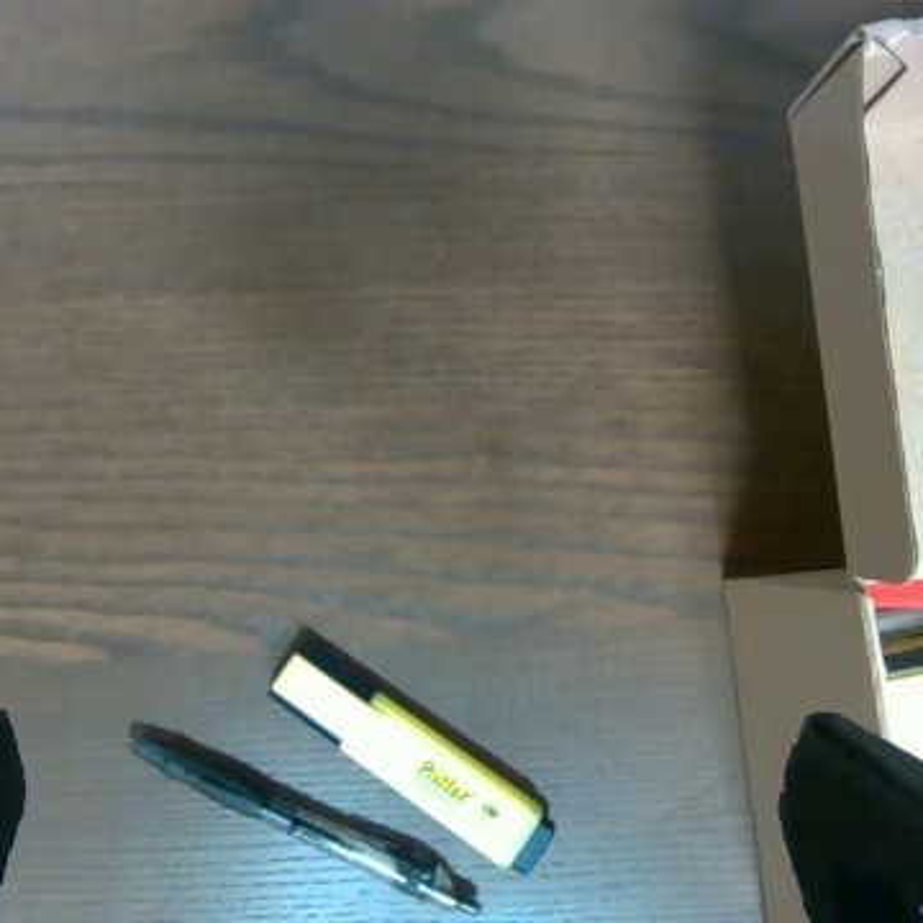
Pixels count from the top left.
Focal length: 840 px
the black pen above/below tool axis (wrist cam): 19.2 cm down.
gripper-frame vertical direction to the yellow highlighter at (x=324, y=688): Down.
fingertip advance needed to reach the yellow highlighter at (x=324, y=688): 16.6 cm.
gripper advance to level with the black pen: 14.3 cm.
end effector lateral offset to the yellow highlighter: 2.6 cm to the left.
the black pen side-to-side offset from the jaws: 0.5 cm to the left.
